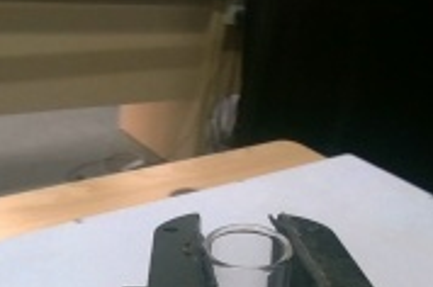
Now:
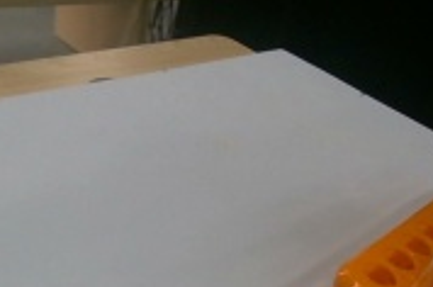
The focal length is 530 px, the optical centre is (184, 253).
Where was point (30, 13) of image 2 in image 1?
[97, 108]
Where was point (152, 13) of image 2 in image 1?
[210, 105]
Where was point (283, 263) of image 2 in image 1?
out of view
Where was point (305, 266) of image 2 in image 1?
out of view
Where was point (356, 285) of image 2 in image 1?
out of view
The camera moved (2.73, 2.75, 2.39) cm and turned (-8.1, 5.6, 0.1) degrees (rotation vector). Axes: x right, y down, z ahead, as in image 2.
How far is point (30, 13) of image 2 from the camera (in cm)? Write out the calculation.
In image 1: (97, 108)
Lens distortion: small
Without the rotation = (97, 108) rotated by (8.1, -5.6, -0.1) degrees = (36, 20)
Parallax in y = 20 - 13 = 7 px, too small to triangulate
Estimated depth ≈ 246.7 cm
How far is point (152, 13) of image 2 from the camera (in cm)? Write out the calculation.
In image 1: (210, 105)
Lens distortion: small
Without the rotation = (210, 105) rotated by (8.1, -5.6, -0.1) degrees = (158, 20)
Parallax in y = 20 - 13 = 7 px, too small to triangulate
Estimated depth ≈ 185.6 cm
